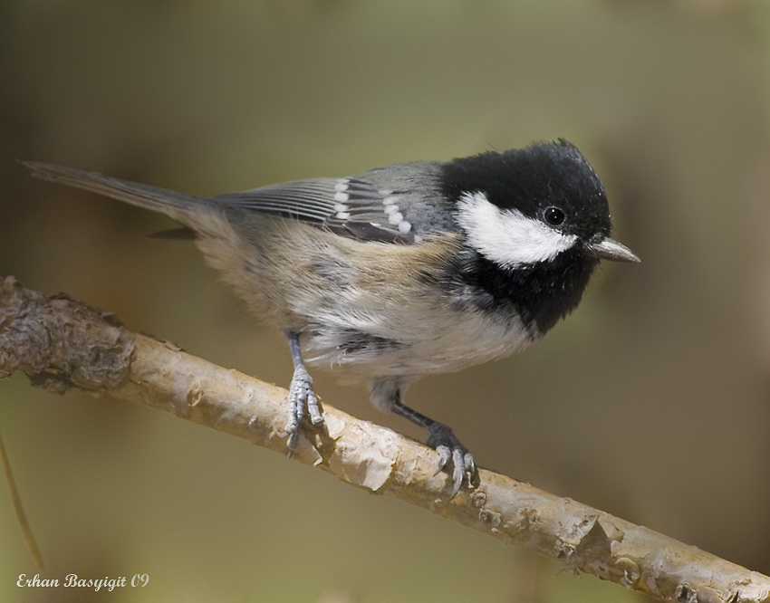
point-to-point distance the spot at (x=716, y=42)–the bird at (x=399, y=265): 69 mm
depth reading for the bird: 177 mm
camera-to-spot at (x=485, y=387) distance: 191 mm
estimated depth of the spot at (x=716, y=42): 187 mm
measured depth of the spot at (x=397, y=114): 185 mm
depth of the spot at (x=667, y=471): 188 mm
